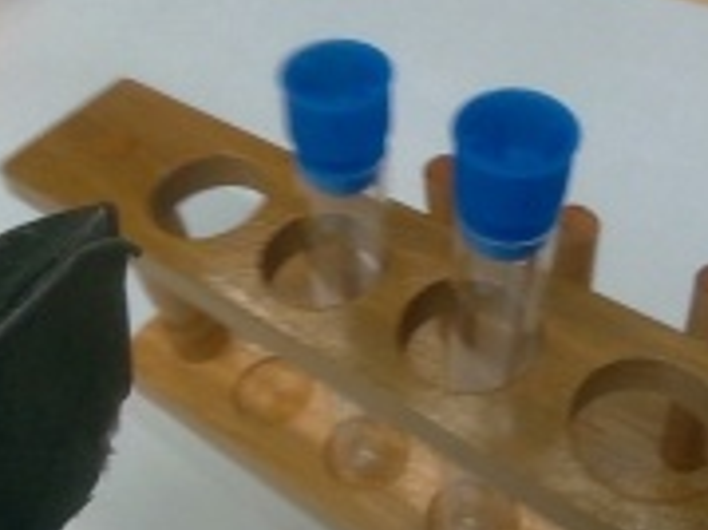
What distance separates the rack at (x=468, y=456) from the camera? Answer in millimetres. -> ~127 millimetres
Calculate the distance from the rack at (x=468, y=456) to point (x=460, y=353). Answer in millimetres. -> ~15 millimetres
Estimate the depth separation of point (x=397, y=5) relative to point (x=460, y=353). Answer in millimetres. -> ~216 millimetres
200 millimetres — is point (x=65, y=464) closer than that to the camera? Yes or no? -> yes
